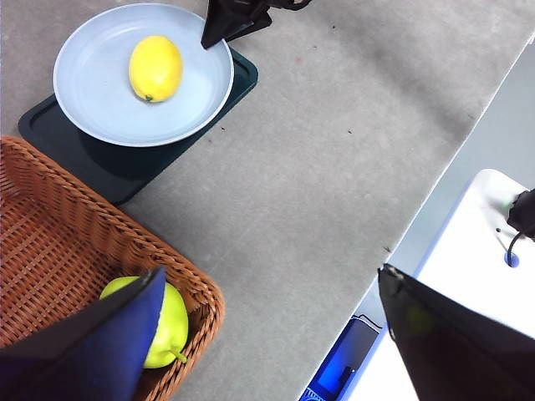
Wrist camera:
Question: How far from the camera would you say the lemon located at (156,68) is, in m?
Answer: 0.431 meters

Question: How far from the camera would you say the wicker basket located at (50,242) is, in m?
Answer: 0.384 meters

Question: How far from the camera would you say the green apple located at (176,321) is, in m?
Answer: 0.308 meters

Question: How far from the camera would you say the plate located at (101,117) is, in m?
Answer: 0.446 meters

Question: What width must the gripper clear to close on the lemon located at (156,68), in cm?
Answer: 6.1 centimeters

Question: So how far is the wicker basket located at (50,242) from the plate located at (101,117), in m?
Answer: 0.155 meters

